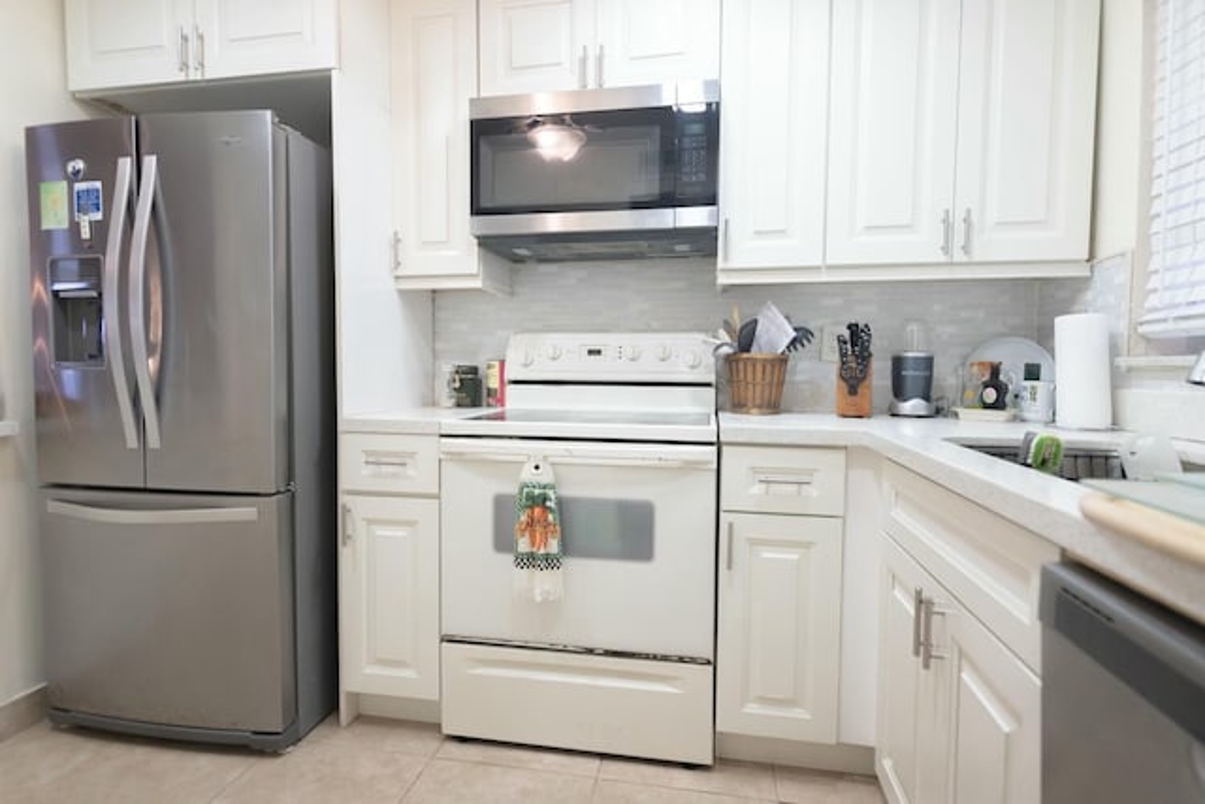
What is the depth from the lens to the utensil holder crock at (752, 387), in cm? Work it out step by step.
Edge pixels: (726, 380), (785, 380)
True size parallel to the image plane ≈ 19.2 cm
Size in the image = 785 - 726 = 59 px
Focal length ≈ 580 px
Distance = focal length · true size / size in the image = 580 · 19.2 / 59 = 188.7 cm
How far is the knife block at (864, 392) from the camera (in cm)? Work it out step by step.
Edge pixels: (868, 365), (868, 418)
True size parallel to the image plane ≈ 17.0 cm
Size in the image = 418 - 365 = 53 px
Distance = focal length · true size / size in the image = 580 · 17.0 / 53 = 186.0 cm
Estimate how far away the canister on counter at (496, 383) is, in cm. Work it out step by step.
Edge pixels: (495, 359), (495, 407)
True size parallel to the image plane ≈ 18.1 cm
Size in the image = 407 - 359 = 48 px
Distance = focal length · true size / size in the image = 580 · 18.1 / 48 = 218.7 cm
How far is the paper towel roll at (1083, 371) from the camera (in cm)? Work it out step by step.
Edge pixels: (1083, 312), (1086, 429)
True size parallel to the image plane ≈ 29.6 cm
Size in the image = √((1086 - 1083)² + (429 - 312)²) = 117 px
Distance = focal length · true size / size in the image = 580 · 29.6 / 117 = 146.7 cm
